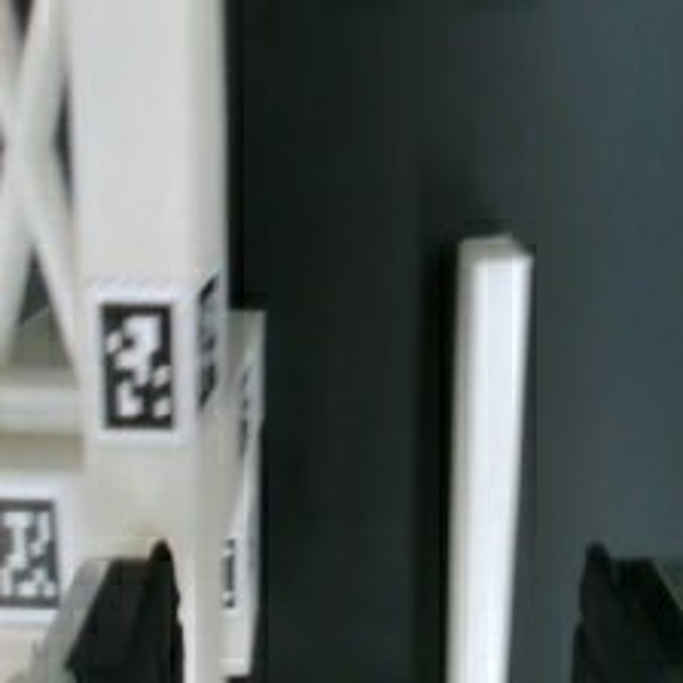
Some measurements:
**Question:** Going by depth from the camera, is point (315, 272) the nearer one relative to point (214, 68)? Return JSON.
**Answer:** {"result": false}

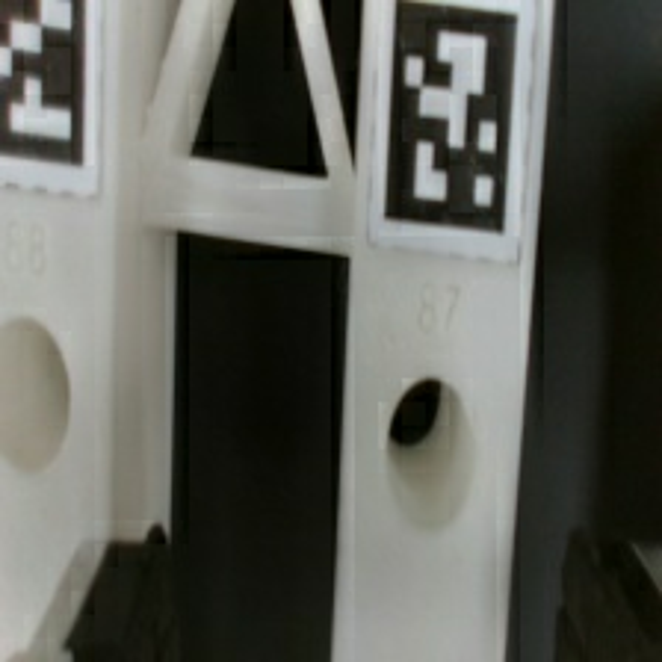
**Question:** Going by depth from the camera, is point (57, 99) the nearer one relative to point (291, 542)? Return JSON.
**Answer:** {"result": true}

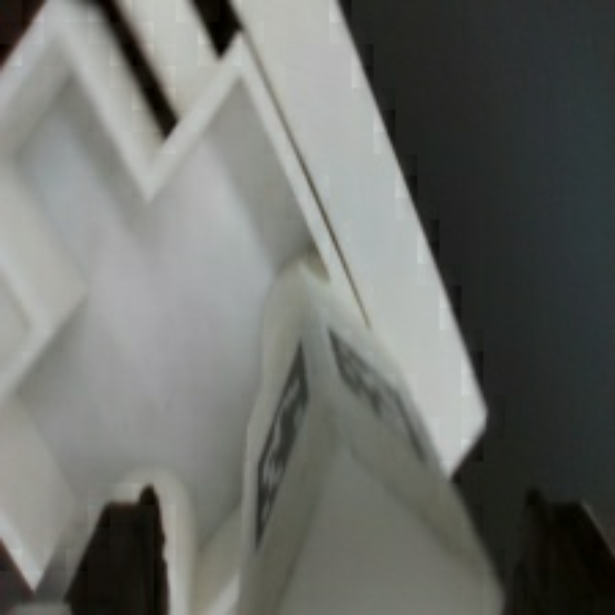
**Question:** Going by depth from the camera, is point (229, 328) the nearer one relative to point (426, 284)? Return JSON.
**Answer:** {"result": false}

